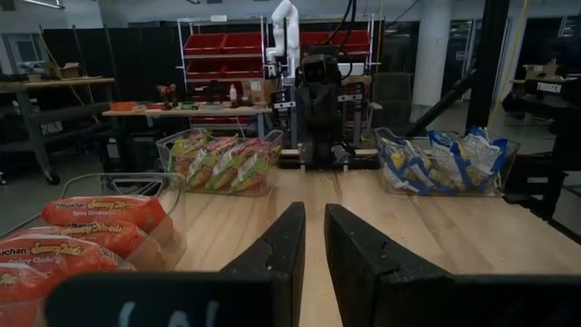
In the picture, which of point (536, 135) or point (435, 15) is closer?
point (536, 135)

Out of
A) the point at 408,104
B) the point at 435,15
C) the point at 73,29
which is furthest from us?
the point at 435,15

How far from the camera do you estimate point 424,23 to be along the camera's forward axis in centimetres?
502.6

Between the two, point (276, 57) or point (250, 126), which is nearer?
point (276, 57)

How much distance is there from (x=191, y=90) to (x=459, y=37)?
4632mm

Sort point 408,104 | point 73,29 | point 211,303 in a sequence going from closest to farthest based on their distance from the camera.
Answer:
point 211,303, point 408,104, point 73,29

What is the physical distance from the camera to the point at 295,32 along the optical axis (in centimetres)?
255.2

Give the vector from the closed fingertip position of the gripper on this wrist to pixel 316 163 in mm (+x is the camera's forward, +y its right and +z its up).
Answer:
(635, 50, 25)

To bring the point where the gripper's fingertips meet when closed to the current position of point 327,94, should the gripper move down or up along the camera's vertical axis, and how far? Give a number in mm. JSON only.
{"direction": "up", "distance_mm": 154}

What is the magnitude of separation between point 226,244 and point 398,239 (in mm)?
262

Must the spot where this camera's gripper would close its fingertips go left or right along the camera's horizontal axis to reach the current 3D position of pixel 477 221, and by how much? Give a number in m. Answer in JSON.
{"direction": "right", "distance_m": 0.302}

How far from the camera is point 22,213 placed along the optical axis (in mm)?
2413

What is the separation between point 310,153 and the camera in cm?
74.5

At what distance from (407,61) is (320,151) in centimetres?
516.3

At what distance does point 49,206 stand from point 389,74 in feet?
11.842

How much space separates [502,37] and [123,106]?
3.385 metres

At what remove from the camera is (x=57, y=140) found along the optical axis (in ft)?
11.398

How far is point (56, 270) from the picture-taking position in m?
0.247

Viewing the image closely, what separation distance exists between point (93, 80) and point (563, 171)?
14.116 ft

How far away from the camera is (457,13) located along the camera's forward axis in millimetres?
4980

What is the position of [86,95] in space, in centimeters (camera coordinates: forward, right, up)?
(360.5, -254.8, 87.2)

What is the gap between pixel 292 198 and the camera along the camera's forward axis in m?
0.593

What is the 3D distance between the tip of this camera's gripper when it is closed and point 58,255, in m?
0.267

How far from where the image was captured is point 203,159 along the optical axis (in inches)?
24.48

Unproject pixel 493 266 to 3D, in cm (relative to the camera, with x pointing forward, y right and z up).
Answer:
(38.1, 26.4, -13.1)

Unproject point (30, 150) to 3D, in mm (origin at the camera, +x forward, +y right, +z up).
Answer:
(3094, -2787, 169)

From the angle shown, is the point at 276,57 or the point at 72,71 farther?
the point at 72,71
